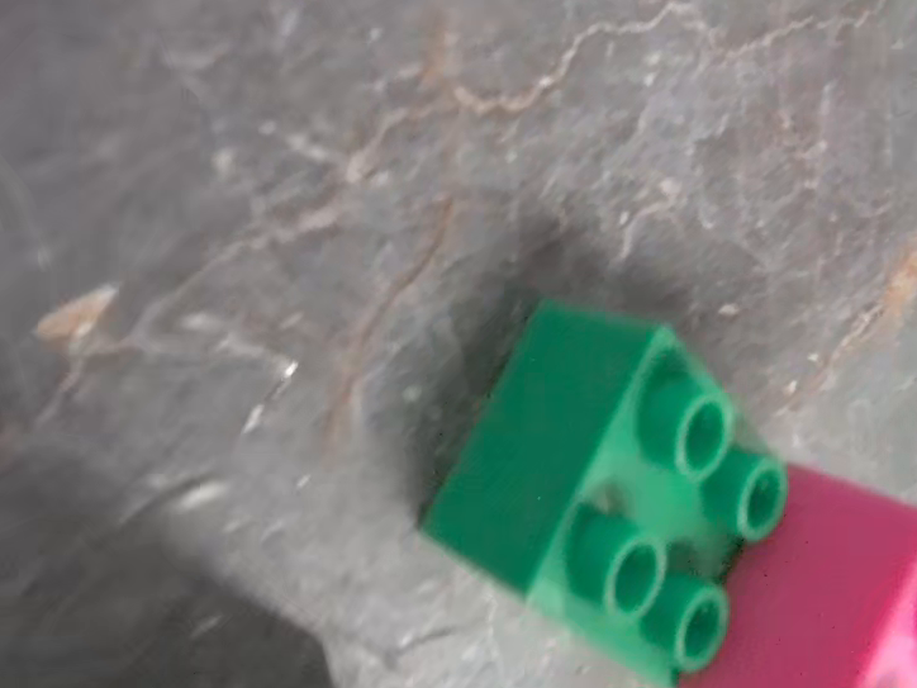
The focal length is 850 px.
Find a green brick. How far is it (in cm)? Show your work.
Location: (611, 490)
Edge pixels: (551, 616), (692, 359)
Apparent size = √((692 - 551)² + (616 - 359)²) = 293 px
Real size ≈ 3.0 cm
Distance = focal length · real size / apparent size = 850 · 3.0 / 293 = 8.7 cm
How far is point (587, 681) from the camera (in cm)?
12.5
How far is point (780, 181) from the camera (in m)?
0.129
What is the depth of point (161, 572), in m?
0.083
